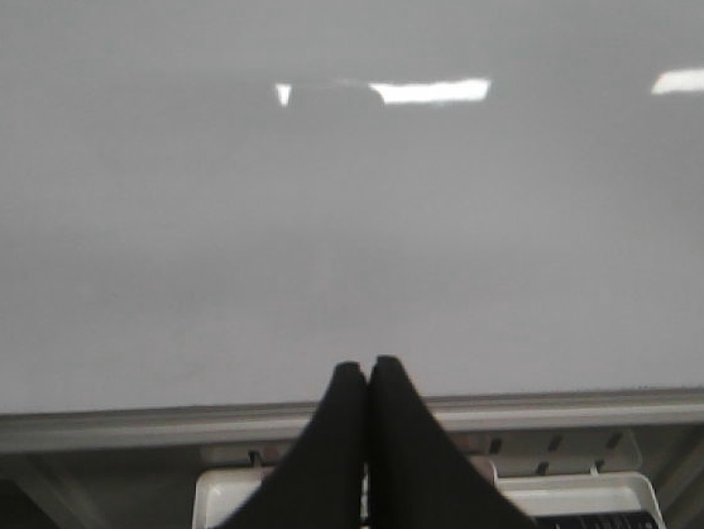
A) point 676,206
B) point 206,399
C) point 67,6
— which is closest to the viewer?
point 67,6

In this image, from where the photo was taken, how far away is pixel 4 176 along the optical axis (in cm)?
26.9

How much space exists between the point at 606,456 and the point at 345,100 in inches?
12.19

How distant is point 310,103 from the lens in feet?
0.854

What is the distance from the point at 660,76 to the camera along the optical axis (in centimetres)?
25.8

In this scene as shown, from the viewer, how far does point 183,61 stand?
255 mm

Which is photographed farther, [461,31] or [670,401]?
[670,401]

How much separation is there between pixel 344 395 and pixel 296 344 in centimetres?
20.0

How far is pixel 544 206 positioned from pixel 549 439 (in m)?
0.194

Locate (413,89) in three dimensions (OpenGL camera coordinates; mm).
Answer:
(26, 74, -258)

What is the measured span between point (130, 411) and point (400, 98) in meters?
0.195

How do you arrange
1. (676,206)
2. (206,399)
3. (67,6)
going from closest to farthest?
(67,6), (676,206), (206,399)

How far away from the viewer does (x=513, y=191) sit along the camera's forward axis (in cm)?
27.3

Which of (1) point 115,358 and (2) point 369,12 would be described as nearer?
(2) point 369,12

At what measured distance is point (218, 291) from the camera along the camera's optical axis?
0.287 meters

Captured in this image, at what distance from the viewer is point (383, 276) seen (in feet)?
0.938

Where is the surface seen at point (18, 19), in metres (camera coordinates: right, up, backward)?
(-0.133, 0.098, -0.249)

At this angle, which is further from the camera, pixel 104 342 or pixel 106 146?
pixel 104 342

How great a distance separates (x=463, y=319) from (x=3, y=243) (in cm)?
20.9

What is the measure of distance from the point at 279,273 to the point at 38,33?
13.8cm

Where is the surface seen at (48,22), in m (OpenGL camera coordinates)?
(-0.121, 0.097, -0.250)

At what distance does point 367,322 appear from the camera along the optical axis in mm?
293

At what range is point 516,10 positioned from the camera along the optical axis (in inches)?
9.81
